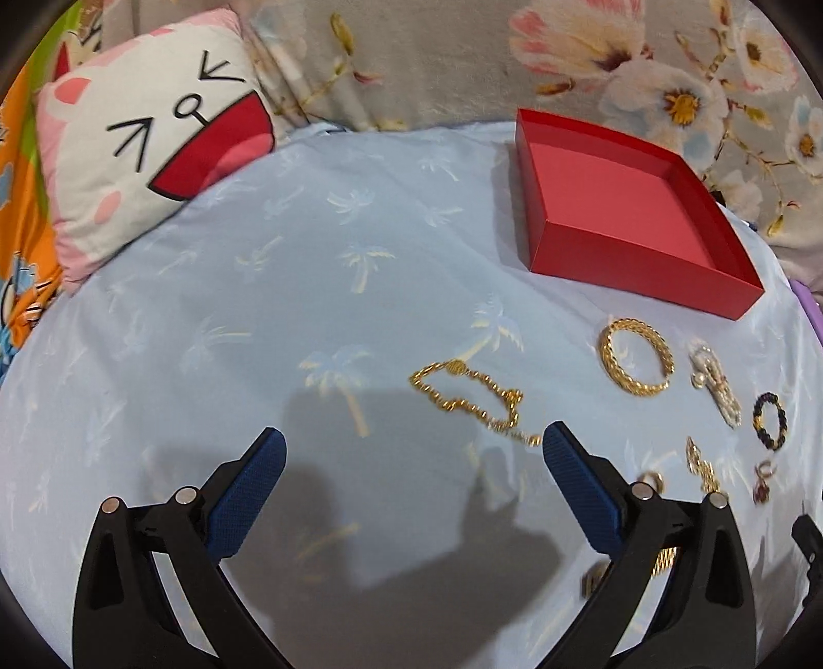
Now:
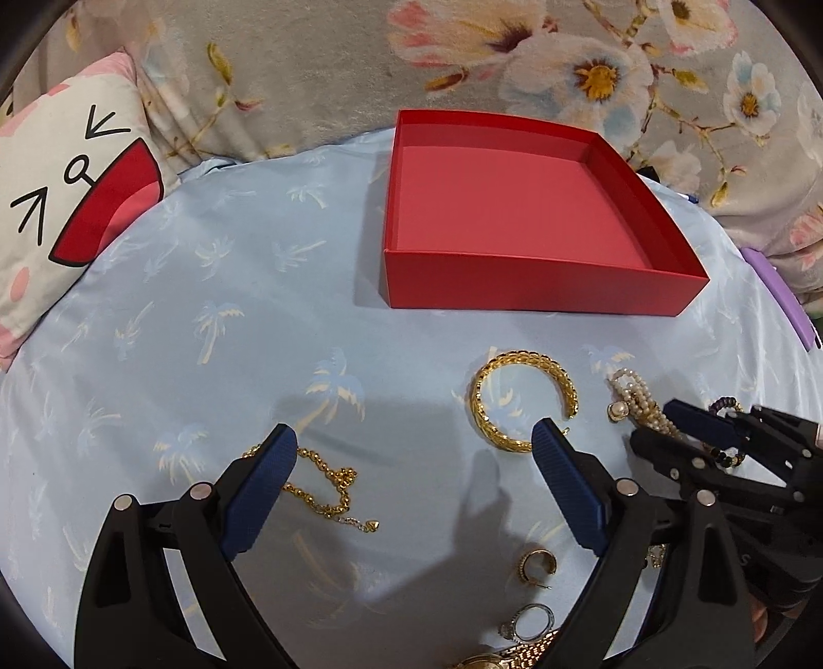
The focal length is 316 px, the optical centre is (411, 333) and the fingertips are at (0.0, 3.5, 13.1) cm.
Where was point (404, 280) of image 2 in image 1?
[552, 248]
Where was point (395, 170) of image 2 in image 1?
[523, 160]
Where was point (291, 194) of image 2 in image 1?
[422, 163]
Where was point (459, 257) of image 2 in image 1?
[600, 238]
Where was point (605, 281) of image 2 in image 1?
[693, 277]
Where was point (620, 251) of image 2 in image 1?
[696, 259]
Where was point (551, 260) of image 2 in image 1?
[661, 252]
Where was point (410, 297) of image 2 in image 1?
[549, 264]
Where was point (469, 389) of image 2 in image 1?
[598, 342]
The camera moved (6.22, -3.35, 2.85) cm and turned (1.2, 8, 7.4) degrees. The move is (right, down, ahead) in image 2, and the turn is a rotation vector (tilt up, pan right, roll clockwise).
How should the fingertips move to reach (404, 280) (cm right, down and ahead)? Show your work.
In image 1: (552, 248)
Lens distortion: too large to triangulate
Estimated depth: about 17.3 cm
Right of the camera = (x - centre x) * depth / focal length = (404 - 411) * 17.3 / 316 = -0.4 cm
Down from the camera = (y - centre y) * depth / focal length = (280 - 333) * 17.3 / 316 = -2.9 cm
From the fingertips = (right, down, depth) - fingertips = (-0.4, -2.9, 17.3) - (0.0, 3.5, 13.1) = (-0.4, -6.4, 4.2) cm
Would the fingertips close on that exact spot? no
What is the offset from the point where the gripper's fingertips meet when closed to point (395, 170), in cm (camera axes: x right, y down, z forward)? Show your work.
In image 1: (523, 160)
Lens distortion: too large to triangulate
Estimated depth: about 21.5 cm
Right of the camera: about -1.2 cm
Down from the camera: about -12.2 cm
From the fingertips = (right, down, depth) - fingertips = (-1.2, -12.2, 21.5) - (0.0, 3.5, 13.1) = (-1.2, -15.7, 8.4) cm
Would the fingertips close on that exact spot? no
